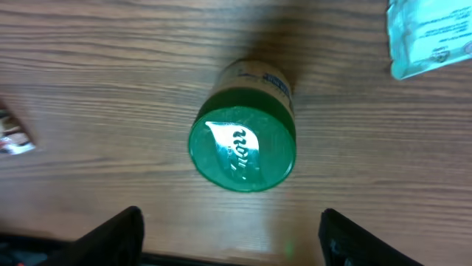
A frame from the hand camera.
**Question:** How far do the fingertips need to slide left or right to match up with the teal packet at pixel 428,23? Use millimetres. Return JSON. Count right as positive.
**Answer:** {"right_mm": 122}

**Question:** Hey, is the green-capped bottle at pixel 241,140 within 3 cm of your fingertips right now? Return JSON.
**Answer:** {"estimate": false}

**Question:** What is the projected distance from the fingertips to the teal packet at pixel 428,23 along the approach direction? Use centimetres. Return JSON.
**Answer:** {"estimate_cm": 9.2}

